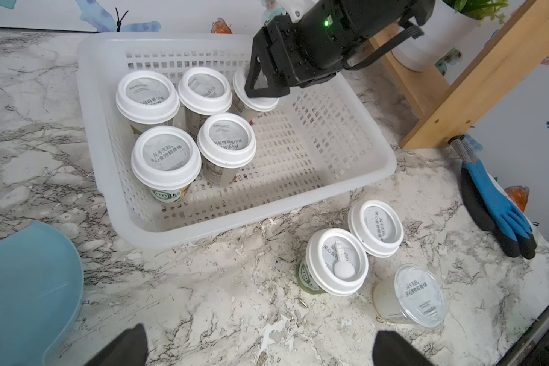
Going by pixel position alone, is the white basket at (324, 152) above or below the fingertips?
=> above
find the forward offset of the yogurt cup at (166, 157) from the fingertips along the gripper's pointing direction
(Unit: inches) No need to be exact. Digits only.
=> 7
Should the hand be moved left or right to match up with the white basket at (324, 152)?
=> right
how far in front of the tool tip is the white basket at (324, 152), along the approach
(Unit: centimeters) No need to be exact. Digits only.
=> 33
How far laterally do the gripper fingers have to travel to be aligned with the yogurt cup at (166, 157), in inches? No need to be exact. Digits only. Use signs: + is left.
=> 4
